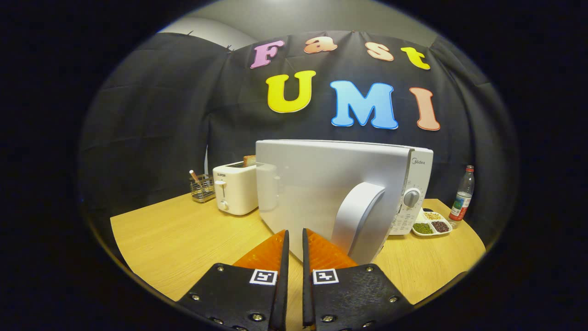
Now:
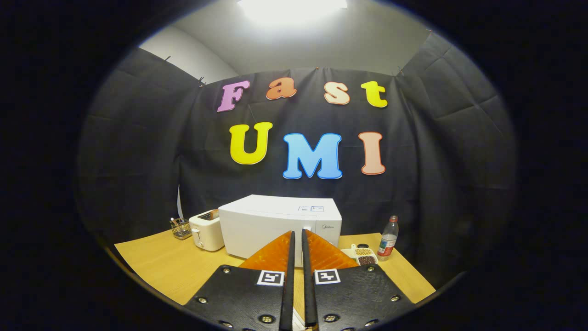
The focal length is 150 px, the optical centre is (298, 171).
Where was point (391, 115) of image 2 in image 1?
[436, 77]
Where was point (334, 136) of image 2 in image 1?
[385, 86]
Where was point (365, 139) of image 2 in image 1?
[416, 93]
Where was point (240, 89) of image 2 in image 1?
[274, 47]
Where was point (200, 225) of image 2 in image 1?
[227, 175]
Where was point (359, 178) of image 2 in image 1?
[415, 133]
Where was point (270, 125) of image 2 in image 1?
[313, 73]
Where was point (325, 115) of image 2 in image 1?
[371, 68]
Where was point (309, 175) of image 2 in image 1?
[362, 123]
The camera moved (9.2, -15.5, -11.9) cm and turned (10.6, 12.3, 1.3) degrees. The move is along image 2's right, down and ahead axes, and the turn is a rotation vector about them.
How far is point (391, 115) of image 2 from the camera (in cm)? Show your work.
Same point in image 1: (436, 77)
Lens distortion: too large to triangulate
Estimated depth ≈ 81.5 cm
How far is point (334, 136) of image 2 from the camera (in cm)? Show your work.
Same point in image 1: (385, 86)
Lens distortion: too large to triangulate
Estimated depth ≈ 84.9 cm
